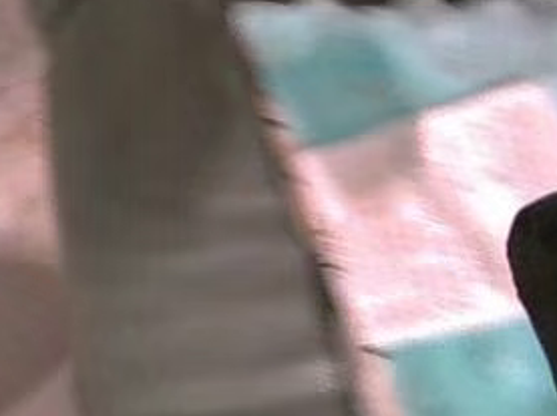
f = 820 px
Tell me the distance between the camera and the point at (242, 250). Round it.
=> Approximately 26 centimetres
Tell me the distance between the camera and the point at (11, 81). Round it.
=> Approximately 75 centimetres
Tell me the distance between the camera and the point at (91, 252). Round it.
=> Approximately 31 centimetres
Tell me the distance between the camera and the point at (525, 240). Round it.
=> Approximately 11 centimetres
